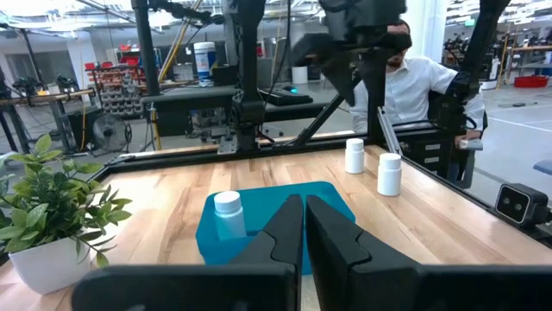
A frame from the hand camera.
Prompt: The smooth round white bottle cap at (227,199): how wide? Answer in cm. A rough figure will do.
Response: 4

